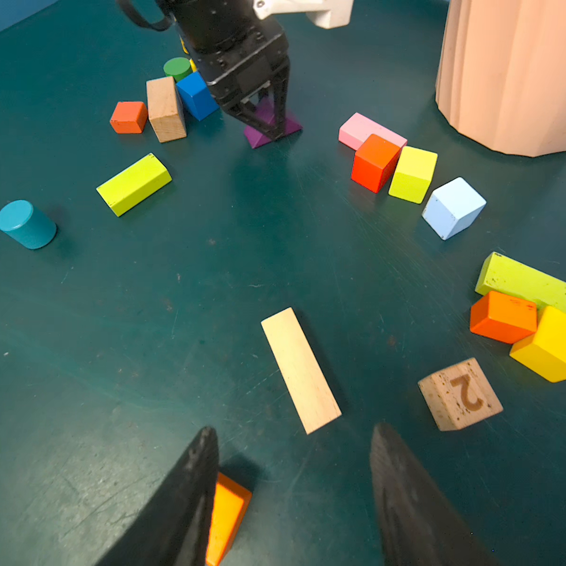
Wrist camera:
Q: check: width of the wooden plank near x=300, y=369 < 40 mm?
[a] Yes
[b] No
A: [a] Yes
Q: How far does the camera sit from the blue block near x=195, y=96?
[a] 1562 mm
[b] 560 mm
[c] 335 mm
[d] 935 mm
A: [c] 335 mm
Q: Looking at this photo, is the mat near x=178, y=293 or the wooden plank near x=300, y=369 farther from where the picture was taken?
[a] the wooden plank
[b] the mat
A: [b] the mat
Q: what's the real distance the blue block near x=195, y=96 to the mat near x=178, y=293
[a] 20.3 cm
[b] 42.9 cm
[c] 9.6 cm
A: [a] 20.3 cm
